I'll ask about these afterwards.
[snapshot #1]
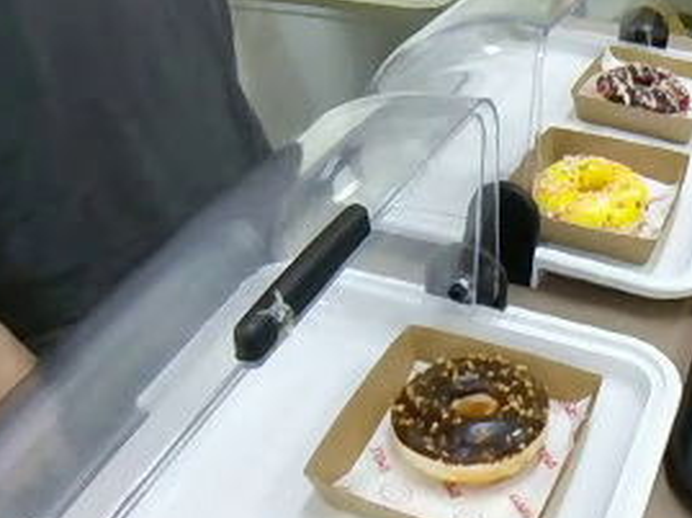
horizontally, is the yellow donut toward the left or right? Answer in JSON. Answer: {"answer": "right"}
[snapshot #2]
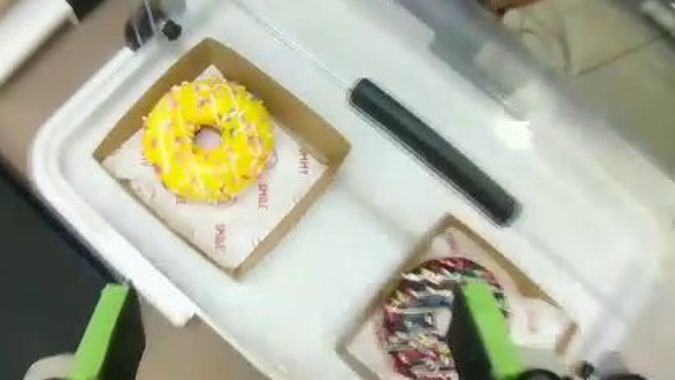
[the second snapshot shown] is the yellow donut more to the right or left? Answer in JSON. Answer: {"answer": "left"}
